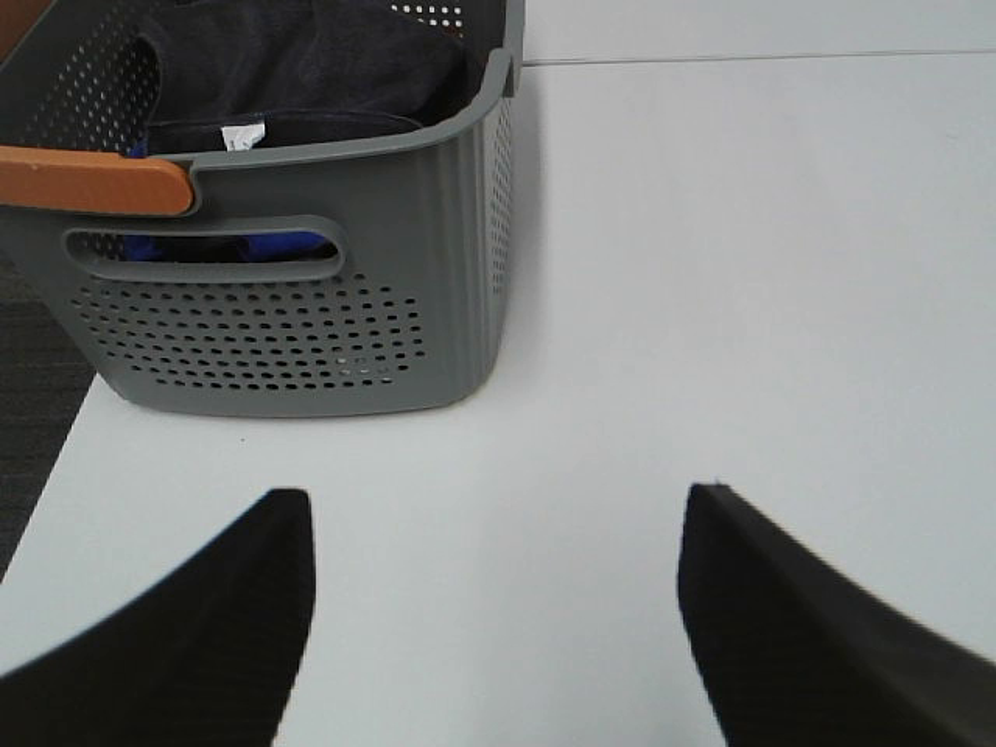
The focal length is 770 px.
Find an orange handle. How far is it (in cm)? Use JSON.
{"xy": [94, 178], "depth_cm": 29.4}
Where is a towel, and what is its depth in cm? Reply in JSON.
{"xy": [298, 70], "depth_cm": 51.4}
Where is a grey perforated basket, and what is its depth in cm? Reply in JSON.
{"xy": [313, 312], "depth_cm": 36.7}
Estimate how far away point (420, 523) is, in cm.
39.9
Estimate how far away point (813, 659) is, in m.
0.078
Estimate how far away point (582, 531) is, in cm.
39.2
